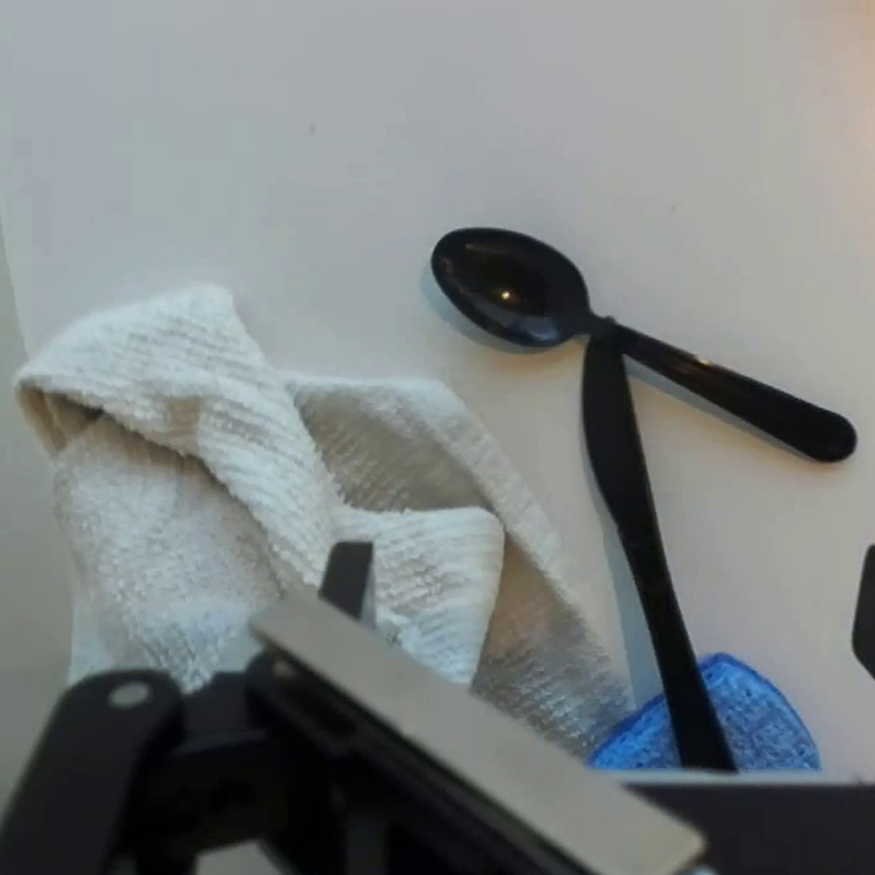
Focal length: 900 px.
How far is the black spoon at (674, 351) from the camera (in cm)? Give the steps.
True size ≈ 15.4 cm
Edge pixels: (432, 254), (847, 420)
Size in the image = √((847 − 432)² + (420 − 254)²) = 447 px
Distance from the camera = focal length × true size / size in the image = 900 × 15.4 / 447 = 31.0 cm
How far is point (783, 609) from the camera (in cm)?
31.5
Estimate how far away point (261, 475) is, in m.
0.293
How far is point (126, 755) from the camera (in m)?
0.090
